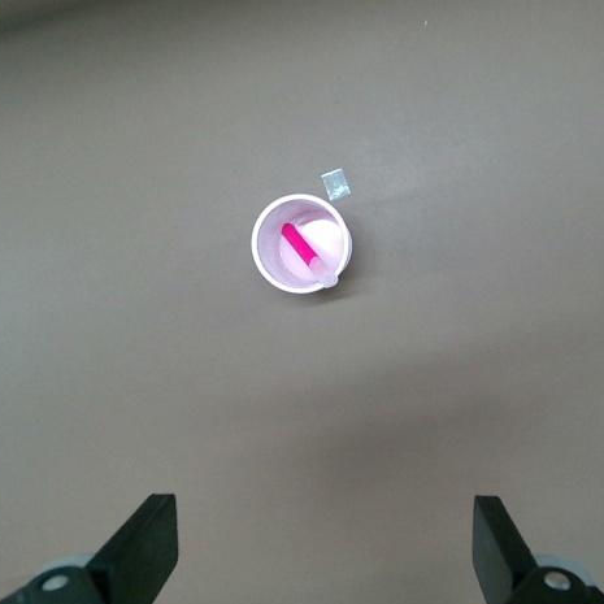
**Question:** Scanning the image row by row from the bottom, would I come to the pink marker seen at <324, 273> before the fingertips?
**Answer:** No.

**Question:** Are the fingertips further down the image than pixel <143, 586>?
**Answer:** No.

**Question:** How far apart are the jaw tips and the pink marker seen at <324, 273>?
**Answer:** 12.7 in.

